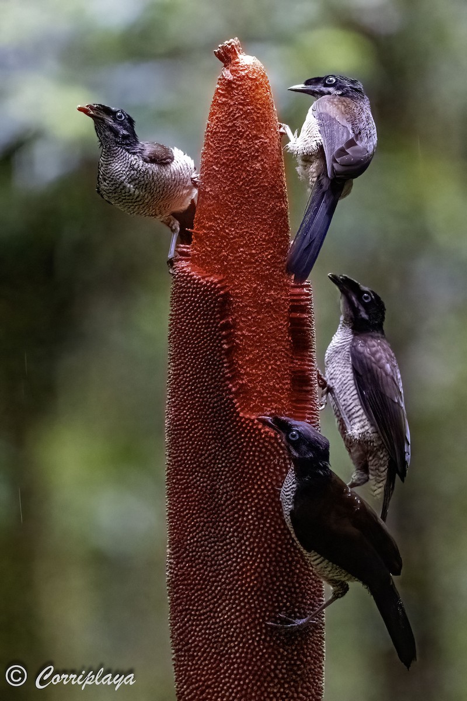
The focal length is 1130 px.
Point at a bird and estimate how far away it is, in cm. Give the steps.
Position in the image: (338, 533)
Endpoints: (277, 416), (407, 668)
Size in pixels = sqrt((407 - 277)**2 + (668 - 416)**2) = 284 px
True size ~ 25.1 cm
Depth = focal length * true size / size in pixels = 1130 * 25.1 / 284 = 99.9 cm
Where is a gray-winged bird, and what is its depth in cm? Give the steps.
Position in the image: (328, 158)
Endpoints: (302, 281), (345, 77)
Size in pixels = sqrt((345 - 302)**2 + (281 - 77)**2) = 208 px
True size ~ 20.7 cm
Depth = focal length * true size / size in pixels = 1130 * 20.7 / 208 = 112.5 cm
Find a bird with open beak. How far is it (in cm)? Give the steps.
Position in the image: (143, 173)
Endpoints: (84, 106), (190, 228)
Size in pixels = sqrt((190 - 84)**2 + (228 - 106)**2) = 162 px
True size ~ 16.4 cm
Depth = focal length * true size / size in pixels = 1130 * 16.4 / 162 = 114.4 cm
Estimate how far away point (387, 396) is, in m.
1.18
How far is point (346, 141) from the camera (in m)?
1.11
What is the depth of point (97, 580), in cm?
156.8
